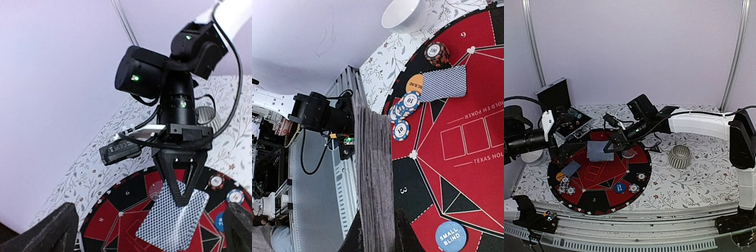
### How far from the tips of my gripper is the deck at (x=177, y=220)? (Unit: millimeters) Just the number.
141

